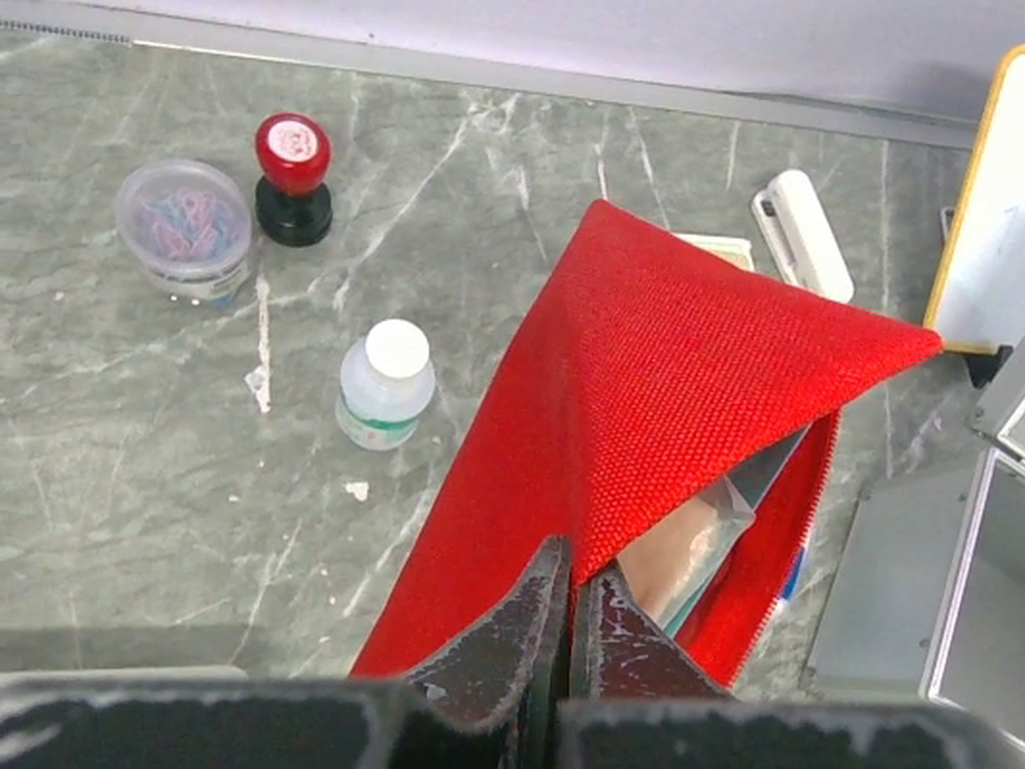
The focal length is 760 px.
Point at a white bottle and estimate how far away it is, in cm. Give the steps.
Location: (387, 393)
Edge pixels: (341, 384), (433, 384)
Size in the image = 433 - 341 = 92 px
Physical size ≈ 4.4 cm
Depth = focal length × physical size / size in the image = 760 × 4.4 / 92 = 36.3 cm
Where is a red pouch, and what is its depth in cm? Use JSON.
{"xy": [660, 364], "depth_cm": 14.5}
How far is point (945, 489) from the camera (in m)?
0.468
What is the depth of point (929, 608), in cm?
42.5
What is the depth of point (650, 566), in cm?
18.3
